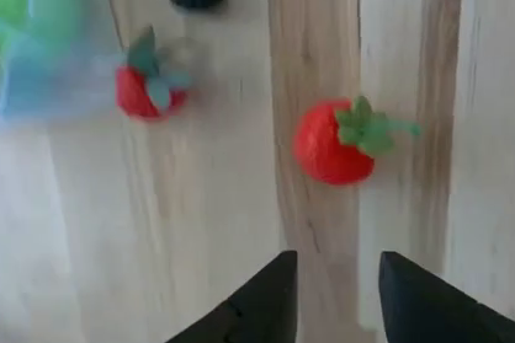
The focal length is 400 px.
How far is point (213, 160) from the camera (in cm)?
21.3
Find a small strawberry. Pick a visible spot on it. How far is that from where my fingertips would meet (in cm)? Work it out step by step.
Where the fingertips would meet: pixel (347, 273), depth ≈ 11.0 cm
Small strawberry: pixel (344, 137), depth ≈ 16.0 cm
Forward = object depth − fingertip depth = 16.0 − 11.0 = 5.0 cm
Right of the fingertips ≈ 0.4 cm
Down from the fingertips ≈ -4.6 cm
Total distance = √(forward² + right² + down²) = √(5.0² + 0.4² + (-4.6)²) = 6.8 cm
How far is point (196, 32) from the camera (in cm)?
19.8
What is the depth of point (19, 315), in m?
0.27
